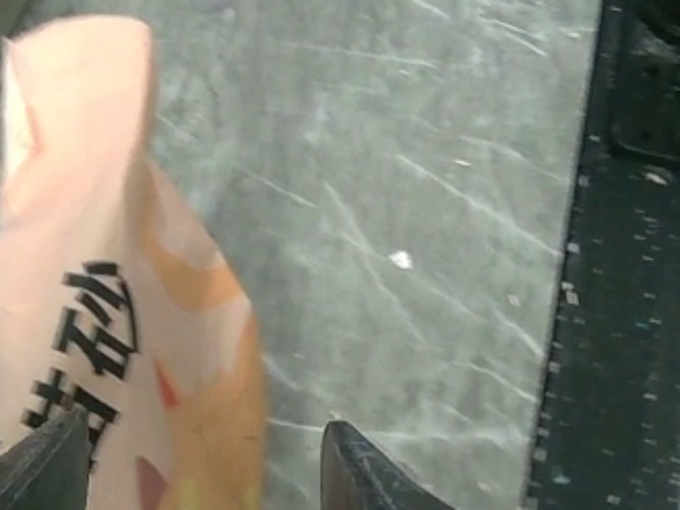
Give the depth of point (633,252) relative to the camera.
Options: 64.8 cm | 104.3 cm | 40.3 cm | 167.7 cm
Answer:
40.3 cm
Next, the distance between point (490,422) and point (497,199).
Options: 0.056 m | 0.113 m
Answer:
0.113 m
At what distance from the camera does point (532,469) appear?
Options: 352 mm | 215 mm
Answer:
352 mm
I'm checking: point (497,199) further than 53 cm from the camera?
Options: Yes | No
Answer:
No
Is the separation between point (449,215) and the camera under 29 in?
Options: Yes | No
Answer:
Yes
